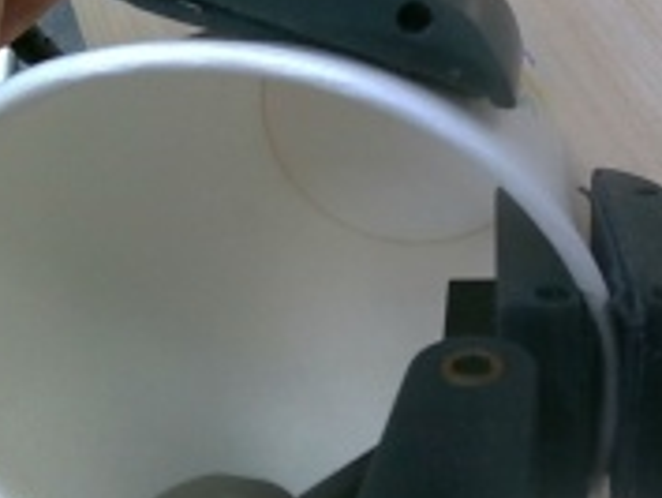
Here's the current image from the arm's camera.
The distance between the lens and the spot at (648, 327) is 0.071 m.
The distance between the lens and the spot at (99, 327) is 0.111 m.
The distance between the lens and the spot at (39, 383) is 0.102 m.
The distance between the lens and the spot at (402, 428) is 0.062 m.
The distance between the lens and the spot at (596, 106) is 0.173 m.
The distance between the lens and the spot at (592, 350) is 0.077 m.
